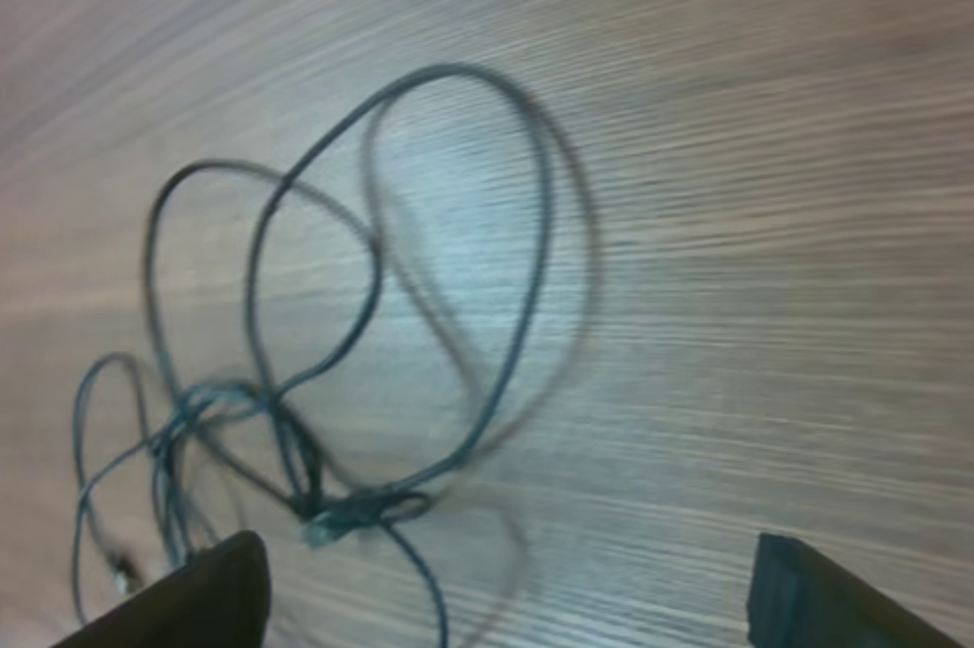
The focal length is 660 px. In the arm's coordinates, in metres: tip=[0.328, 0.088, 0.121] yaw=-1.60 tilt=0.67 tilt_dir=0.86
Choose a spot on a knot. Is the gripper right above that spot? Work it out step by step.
Knot: at (375, 508)
Going straight down, the gripper lands at: (743, 428)
Gap right in the picture ≈ -0.162 m
Gap up in the picture ≈ -0.053 m
Picture right, in the arm's axes = (cos(yaw), sin(yaw)) = (cos(-1.60), sin(-1.60)) = (-0.029, -1.000)
Picture up, in the arm's axes = (-sin(yaw), cos(yaw)) = (1.000, -0.029)
Move = gap right × picture right + gap up × picture up = -0.162 × (-0.029, -1.000) + (-0.053) × (1.000, -0.029) = (-0.048, 0.164) m
Goal = tip + move = (0.328, 0.088) + (-0.048, 0.164) = (0.280, 0.252) m
Distance to move = √((-0.048)² + 0.164²) = 0.171 m
Lined up (within 0.02 m)? 0.171 ≥ 0.02, so no
